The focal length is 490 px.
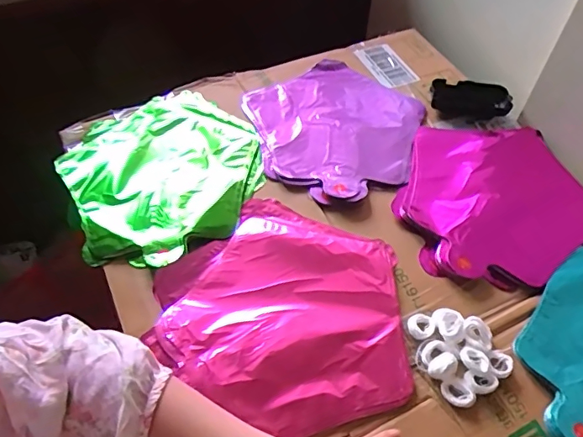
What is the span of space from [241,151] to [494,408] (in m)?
0.40

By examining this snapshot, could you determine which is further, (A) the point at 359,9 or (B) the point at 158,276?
(A) the point at 359,9

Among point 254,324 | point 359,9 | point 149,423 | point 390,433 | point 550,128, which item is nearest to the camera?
point 149,423

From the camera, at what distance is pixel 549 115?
66.2 centimetres

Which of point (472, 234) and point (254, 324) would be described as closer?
point (254, 324)

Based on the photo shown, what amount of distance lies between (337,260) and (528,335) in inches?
8.08

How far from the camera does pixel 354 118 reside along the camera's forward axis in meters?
0.68

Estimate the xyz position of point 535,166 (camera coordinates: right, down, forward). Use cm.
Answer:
(32.2, -6.8, 65.0)

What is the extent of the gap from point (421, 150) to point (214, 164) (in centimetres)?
27.3

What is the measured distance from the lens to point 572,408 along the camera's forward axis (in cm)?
44.3

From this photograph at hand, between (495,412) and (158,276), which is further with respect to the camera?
(158,276)

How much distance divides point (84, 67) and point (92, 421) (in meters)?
1.15

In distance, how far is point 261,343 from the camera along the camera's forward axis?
47.8cm

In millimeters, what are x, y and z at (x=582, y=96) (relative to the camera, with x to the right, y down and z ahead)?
(362, -152, 613)

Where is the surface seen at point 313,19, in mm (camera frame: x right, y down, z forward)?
(58, -516, 1277)

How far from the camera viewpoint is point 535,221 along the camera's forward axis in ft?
1.92

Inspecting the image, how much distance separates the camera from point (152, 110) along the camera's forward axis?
2.287 ft

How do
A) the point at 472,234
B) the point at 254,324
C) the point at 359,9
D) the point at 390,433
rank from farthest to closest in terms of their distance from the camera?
the point at 359,9
the point at 472,234
the point at 254,324
the point at 390,433

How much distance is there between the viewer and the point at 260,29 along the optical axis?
1262 millimetres

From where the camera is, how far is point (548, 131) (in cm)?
67.1

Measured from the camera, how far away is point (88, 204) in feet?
1.89

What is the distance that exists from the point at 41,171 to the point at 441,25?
1.09 metres

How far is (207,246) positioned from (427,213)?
258mm
